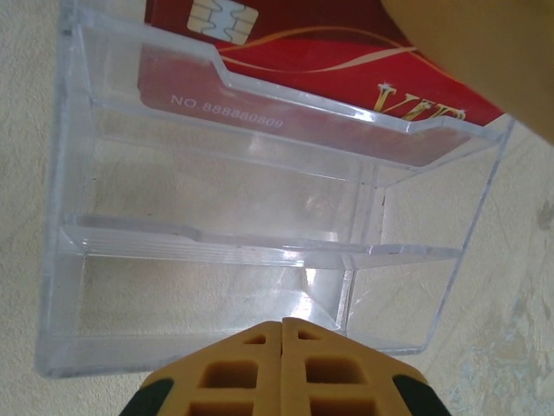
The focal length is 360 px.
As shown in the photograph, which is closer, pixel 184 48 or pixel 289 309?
pixel 184 48

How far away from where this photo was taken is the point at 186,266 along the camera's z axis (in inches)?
4.85

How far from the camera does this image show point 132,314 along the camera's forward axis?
118 mm

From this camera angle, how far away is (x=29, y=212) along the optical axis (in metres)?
0.10

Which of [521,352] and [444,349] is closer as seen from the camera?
[444,349]

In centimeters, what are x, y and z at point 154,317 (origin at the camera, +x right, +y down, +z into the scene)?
(-4.2, 3.8, 12.1)

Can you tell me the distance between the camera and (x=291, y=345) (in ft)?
0.25

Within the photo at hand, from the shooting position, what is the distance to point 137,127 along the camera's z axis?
11.1 cm

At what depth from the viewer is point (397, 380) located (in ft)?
0.20

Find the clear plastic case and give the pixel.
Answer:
(217, 263)

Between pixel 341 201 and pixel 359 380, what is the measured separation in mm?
84

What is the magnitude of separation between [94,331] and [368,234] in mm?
108

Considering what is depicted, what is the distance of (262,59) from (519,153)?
0.557 ft

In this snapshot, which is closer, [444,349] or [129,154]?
[129,154]

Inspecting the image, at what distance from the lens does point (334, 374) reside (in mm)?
74

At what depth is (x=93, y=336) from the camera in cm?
11.5

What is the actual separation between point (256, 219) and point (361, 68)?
7.3 cm

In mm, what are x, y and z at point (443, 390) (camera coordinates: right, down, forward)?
(87, 95, 184)
